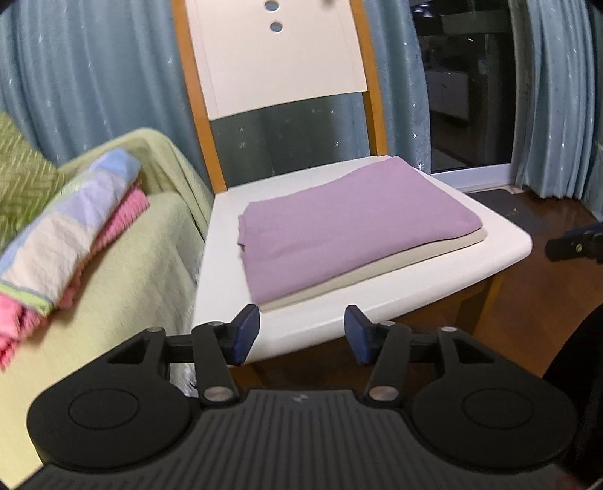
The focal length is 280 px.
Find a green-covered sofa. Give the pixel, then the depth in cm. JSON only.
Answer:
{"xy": [143, 271], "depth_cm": 42.9}

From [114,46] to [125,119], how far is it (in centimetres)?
25.6

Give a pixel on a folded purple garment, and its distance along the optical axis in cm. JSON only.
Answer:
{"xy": [351, 222], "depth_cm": 30.1}

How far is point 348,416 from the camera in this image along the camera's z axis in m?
0.053

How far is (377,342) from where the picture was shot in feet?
0.326

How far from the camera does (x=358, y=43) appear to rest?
44.0 cm

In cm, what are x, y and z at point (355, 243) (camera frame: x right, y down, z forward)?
(5.0, -0.7, 27.1)

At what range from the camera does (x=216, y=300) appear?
0.901 ft

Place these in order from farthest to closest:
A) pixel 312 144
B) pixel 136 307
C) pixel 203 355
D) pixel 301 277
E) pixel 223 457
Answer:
pixel 312 144 → pixel 136 307 → pixel 301 277 → pixel 203 355 → pixel 223 457

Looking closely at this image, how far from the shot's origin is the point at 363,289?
254 mm

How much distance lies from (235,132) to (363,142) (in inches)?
16.00

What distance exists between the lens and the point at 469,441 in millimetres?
39

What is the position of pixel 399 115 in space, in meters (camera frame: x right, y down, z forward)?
(0.311, -0.441, 0.802)

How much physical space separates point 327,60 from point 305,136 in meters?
0.375

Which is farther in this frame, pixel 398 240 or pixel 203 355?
pixel 398 240

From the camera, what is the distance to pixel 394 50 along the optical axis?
2.155ft

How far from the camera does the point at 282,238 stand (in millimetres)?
300

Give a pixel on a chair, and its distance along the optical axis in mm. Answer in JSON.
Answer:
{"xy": [433, 279], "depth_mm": 247}

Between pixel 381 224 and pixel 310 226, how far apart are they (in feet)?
0.256

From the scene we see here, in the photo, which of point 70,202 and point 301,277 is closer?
point 301,277
